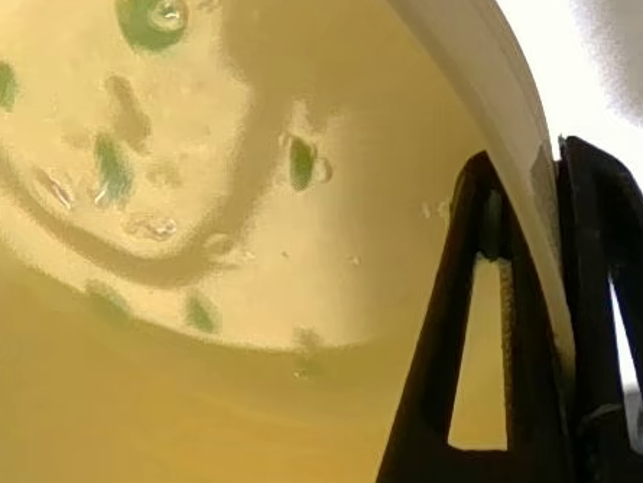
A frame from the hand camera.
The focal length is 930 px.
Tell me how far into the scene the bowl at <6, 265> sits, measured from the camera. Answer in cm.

Around 19.9 centimeters

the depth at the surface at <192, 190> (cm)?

Around 18.1 centimeters

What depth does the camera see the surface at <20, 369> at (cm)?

Around 19.8 centimeters

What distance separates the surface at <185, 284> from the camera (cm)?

Around 19.3 centimeters

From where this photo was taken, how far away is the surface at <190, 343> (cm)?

Around 19.8 centimeters

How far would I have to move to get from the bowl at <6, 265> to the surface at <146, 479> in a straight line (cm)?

Around 5.2 centimeters

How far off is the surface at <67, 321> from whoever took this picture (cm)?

Around 20.0 centimeters

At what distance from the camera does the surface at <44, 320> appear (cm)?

Around 20.0 centimeters

